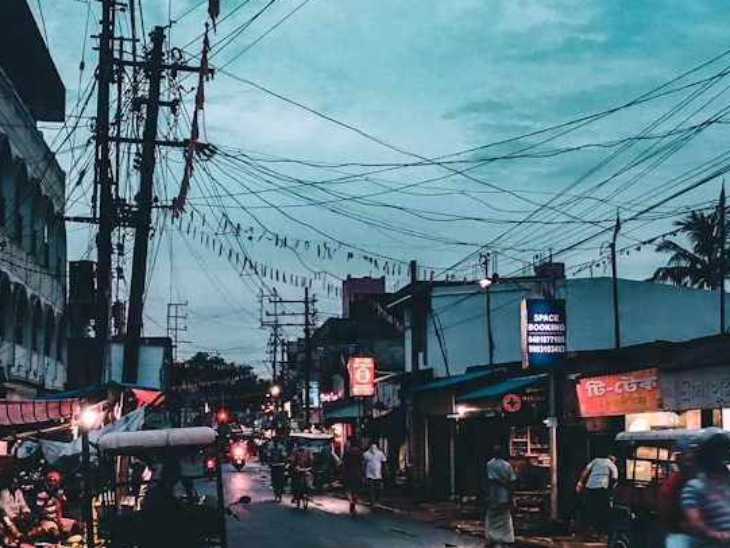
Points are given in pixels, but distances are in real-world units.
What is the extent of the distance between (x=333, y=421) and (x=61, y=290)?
84.3 ft

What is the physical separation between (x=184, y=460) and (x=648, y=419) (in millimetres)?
13939

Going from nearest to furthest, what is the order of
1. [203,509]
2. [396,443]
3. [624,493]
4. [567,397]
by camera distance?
1. [203,509]
2. [624,493]
3. [567,397]
4. [396,443]

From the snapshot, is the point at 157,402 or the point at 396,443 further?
the point at 396,443

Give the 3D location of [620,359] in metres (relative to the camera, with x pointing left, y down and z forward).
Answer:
(-6.31, 2.15, 23.44)

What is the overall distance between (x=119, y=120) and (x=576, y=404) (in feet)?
45.7

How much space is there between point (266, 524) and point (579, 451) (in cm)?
942

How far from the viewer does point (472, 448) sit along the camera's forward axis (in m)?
34.7

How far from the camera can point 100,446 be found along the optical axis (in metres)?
12.5

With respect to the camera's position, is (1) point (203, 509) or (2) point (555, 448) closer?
(1) point (203, 509)

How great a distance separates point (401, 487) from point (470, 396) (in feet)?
41.6

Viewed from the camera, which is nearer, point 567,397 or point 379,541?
point 379,541

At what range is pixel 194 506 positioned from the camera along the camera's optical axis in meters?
10.8

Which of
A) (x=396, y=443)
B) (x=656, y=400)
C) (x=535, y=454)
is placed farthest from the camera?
(x=396, y=443)

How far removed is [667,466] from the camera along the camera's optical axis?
12906mm

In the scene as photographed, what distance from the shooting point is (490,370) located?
106ft

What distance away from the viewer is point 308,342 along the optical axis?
240 ft

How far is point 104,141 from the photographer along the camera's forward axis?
23502 mm

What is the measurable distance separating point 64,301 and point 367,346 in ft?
94.1

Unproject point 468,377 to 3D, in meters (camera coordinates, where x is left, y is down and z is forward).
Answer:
(-3.66, 3.67, 33.14)

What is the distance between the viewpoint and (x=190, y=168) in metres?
18.0

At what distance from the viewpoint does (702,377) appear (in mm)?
17614

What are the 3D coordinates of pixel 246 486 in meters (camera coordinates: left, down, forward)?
(5.68, 10.17, 44.12)
